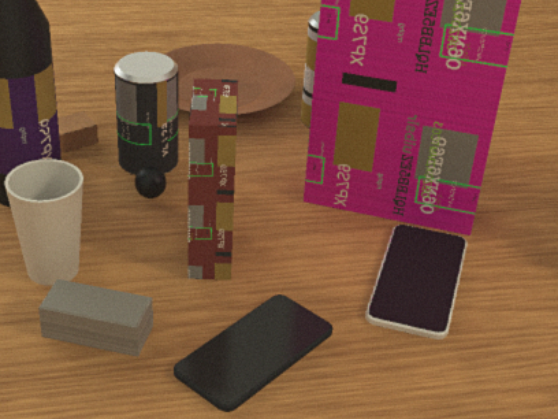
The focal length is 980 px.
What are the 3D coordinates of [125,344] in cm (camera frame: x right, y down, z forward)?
(-13.1, 11.5, 83.2)

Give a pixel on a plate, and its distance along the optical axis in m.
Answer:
(234, 62), 1.278 m

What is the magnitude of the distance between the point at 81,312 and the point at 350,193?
12.86 inches

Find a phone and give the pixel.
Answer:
(252, 352)

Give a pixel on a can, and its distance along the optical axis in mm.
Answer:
(147, 111), 1011 mm

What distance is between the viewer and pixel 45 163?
2.937 ft

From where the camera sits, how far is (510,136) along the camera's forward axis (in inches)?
46.37

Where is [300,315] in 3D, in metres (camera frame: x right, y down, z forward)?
(0.019, 0.095, 0.883)

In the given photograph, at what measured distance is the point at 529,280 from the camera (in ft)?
3.143

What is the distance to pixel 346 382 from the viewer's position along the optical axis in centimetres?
83.0

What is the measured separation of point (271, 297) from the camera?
901mm

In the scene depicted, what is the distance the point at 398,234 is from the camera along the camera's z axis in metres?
0.991

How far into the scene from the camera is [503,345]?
0.880 metres

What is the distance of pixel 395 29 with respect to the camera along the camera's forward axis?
90.9 centimetres
